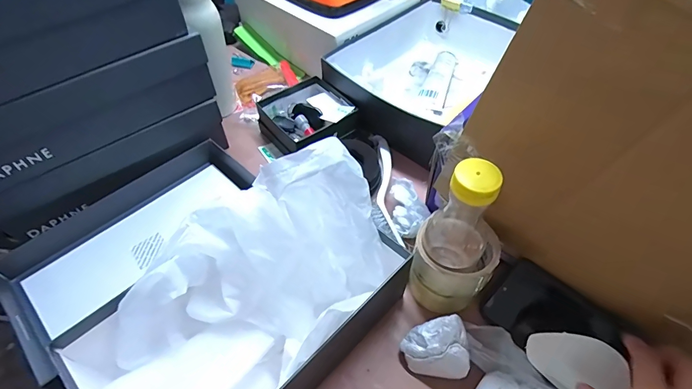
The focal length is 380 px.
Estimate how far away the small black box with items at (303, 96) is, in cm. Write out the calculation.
Opposite edges: (260, 131), (353, 103)
Real size ≈ 15.9 cm
Size in pixels = sqrt((353 - 260)^2 + (131 - 103)^2) = 97 px
Depth = focal length * real size / size in pixels = 380 * 15.9 / 97 = 62.3 cm
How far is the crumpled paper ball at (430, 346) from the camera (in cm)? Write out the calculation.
Opposite edges: (399, 347), (468, 347)
Real size ≈ 7.1 cm
Size in pixels = 468 - 399 = 69 px
Depth = focal length * real size / size in pixels = 380 * 7.1 / 69 = 39.1 cm
